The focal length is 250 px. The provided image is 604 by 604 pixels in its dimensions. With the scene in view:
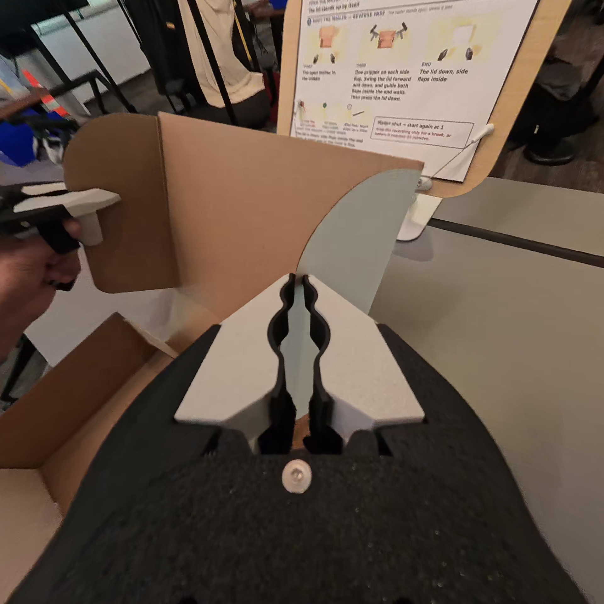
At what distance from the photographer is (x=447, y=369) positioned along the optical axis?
0.336 meters

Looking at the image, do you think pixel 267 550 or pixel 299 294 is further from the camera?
pixel 299 294

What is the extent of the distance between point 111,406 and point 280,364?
1.456 ft

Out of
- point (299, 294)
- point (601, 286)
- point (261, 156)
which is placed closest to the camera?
point (299, 294)

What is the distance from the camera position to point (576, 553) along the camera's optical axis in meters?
0.230

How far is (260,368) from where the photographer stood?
0.253ft

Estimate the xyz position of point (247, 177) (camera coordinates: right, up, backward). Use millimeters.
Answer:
(-47, 108, -220)

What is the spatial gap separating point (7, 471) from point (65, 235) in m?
0.312

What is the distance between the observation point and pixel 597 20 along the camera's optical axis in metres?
2.282

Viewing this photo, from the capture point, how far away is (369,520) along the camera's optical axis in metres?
0.044

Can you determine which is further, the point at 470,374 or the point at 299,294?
the point at 470,374

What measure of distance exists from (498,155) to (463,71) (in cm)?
10.4

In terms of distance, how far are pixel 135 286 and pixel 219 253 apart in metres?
0.174

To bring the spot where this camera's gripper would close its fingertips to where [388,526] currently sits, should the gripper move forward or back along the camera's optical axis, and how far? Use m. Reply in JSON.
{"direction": "back", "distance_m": 0.109}

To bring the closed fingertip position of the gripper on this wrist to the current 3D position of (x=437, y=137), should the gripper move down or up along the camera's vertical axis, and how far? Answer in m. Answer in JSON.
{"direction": "up", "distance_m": 0.200}

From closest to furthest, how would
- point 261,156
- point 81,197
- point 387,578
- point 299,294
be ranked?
point 387,578
point 299,294
point 261,156
point 81,197

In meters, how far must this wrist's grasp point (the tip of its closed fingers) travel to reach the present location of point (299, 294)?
0.012

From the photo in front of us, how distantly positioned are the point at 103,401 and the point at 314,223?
43.3 cm

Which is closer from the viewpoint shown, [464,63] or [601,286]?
[464,63]

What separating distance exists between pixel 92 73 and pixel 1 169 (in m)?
2.766

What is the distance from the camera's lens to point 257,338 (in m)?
0.089

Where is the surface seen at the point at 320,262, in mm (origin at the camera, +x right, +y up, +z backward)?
(12, 25, -159)

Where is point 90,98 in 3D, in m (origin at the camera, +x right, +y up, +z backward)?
(-2.983, 2.868, -3.568)

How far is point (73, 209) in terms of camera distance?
271 mm

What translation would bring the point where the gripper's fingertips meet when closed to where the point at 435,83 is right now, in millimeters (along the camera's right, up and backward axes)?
(166, 255, -161)

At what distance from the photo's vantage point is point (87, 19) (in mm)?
3569

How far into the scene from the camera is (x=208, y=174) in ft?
0.835
